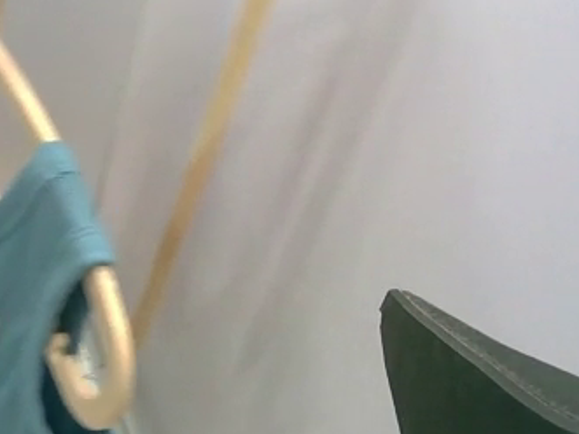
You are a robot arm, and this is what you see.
When you look at this picture and think about how far things are from the camera, which would you say is nearer, the surface at (x=469, y=16) or the surface at (x=237, y=356)?
1: the surface at (x=469, y=16)
2: the surface at (x=237, y=356)

1

When you look at this picture and think about how far things are from the camera, which would you say is nearer, the surface at (x=142, y=373) or the surface at (x=261, y=433)?
1: the surface at (x=142, y=373)
2: the surface at (x=261, y=433)

2

When you look at this picture and think about how far things are from the camera, which would you say is nearer, the surface at (x=425, y=266) or the surface at (x=67, y=63)?
1: the surface at (x=67, y=63)
2: the surface at (x=425, y=266)

2

Less than 100 cm from the camera: is that where the surface at (x=287, y=406) is?
1: No
2: Yes

2

Not the pixel distance, the real one: how far is the surface at (x=67, y=63) from the surface at (x=261, y=433)?
1: 23.2 cm
2: 104.3 cm
3: 10.9 cm
4: 49.1 cm

4

I'm wondering how far the surface at (x=287, y=406) is from the surface at (x=425, y=266).
1: 18.6 cm
2: 39.1 cm

1

